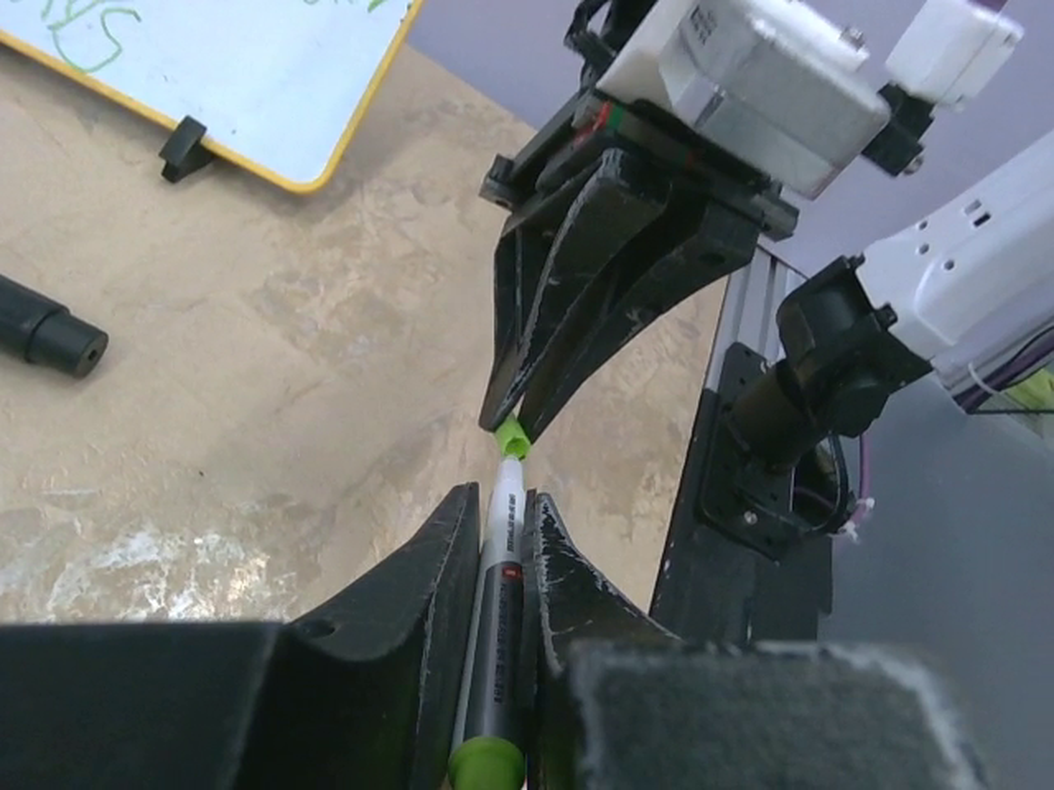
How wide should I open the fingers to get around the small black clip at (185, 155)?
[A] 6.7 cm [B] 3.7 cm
B
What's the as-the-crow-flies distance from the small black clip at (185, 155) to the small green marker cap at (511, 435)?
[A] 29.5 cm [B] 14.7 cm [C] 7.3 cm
A
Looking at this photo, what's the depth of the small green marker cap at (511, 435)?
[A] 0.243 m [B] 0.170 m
A
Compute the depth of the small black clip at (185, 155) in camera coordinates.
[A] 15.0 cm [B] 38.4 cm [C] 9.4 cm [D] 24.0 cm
B
